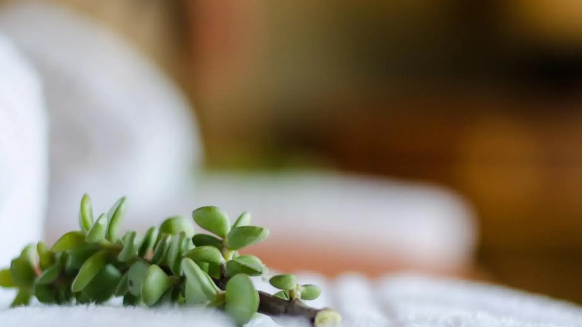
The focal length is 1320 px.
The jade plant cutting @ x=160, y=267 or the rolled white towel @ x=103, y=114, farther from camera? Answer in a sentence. It's the rolled white towel.
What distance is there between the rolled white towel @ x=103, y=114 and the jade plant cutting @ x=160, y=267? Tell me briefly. About 33.7 centimeters.
